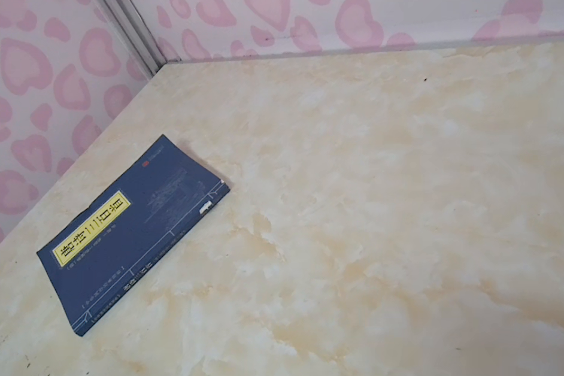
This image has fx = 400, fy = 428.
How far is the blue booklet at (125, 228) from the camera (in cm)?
38.3
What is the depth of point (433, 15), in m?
0.404
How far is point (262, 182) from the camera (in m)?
0.379
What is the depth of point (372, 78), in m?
0.401
